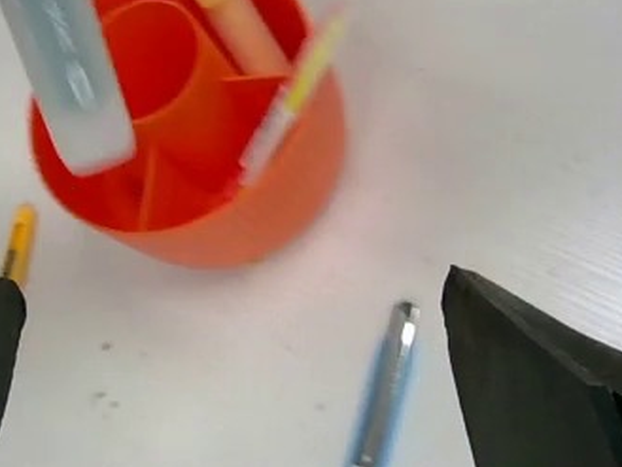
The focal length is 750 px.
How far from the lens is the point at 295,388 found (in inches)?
15.10

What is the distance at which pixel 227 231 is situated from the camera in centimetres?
33.9

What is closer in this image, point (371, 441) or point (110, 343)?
point (371, 441)

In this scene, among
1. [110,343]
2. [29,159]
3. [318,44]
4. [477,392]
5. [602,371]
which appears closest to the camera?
[602,371]

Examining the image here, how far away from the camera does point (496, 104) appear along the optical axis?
39.7 cm

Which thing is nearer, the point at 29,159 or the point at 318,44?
the point at 318,44

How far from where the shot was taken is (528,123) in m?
0.39

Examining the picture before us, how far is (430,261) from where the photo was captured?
38.3 centimetres

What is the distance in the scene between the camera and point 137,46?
345mm

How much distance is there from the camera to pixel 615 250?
1.185 ft

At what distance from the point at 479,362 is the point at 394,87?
303 mm

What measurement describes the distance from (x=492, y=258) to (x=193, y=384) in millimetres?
168

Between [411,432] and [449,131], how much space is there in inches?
6.08

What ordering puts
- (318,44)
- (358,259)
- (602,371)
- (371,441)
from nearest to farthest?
(602,371)
(318,44)
(371,441)
(358,259)

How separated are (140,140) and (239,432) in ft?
0.52

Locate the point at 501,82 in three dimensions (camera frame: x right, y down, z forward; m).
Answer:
(0.100, -0.080, 0.399)

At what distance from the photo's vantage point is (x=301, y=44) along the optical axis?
1.135 ft

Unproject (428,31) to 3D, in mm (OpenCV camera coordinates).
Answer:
(65, -114, 419)

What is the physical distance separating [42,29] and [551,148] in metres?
0.27

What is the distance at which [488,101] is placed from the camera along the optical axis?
0.40 meters

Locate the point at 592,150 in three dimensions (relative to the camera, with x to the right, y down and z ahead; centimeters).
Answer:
(13.8, -4.1, 37.7)

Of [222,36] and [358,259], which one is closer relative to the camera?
[222,36]

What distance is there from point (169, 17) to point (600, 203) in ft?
0.73
